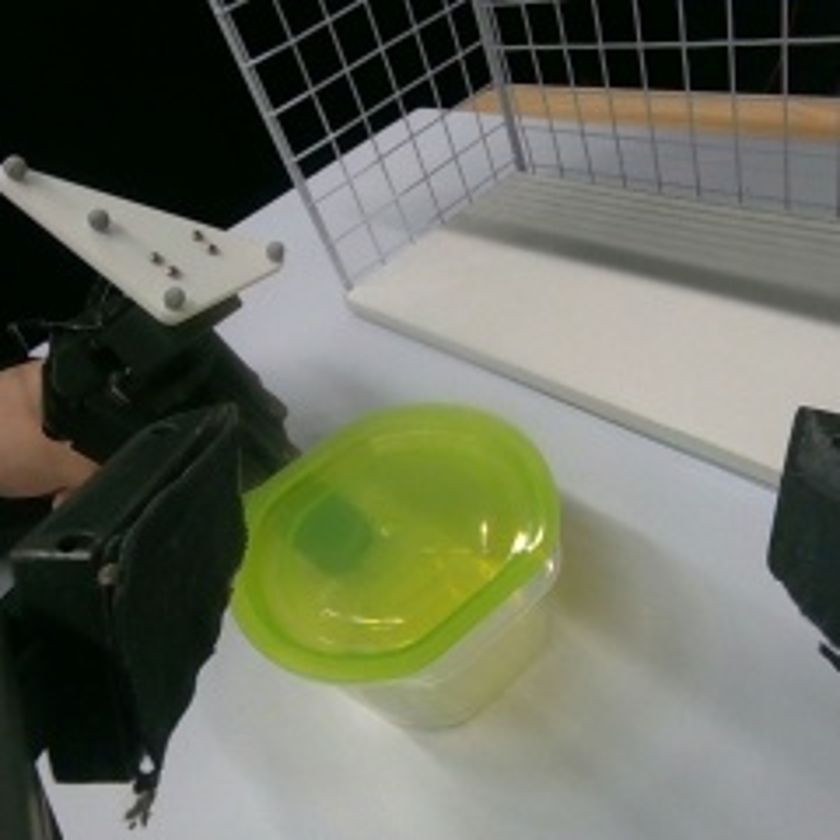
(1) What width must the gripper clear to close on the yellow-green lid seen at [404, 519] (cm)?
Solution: ~10.1 centimeters
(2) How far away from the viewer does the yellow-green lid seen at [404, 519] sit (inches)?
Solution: ~9.7 inches
